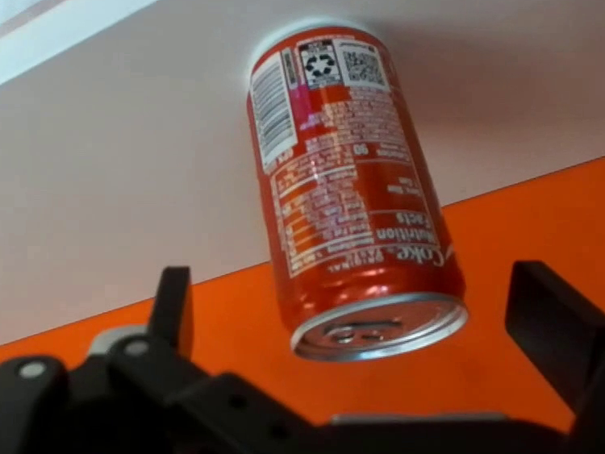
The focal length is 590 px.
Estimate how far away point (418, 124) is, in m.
0.266
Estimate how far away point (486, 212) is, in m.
0.326
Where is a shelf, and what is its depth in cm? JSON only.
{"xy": [41, 170], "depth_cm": 26.4}
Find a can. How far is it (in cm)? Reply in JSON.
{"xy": [351, 170], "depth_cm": 17.0}
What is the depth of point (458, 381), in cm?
29.8
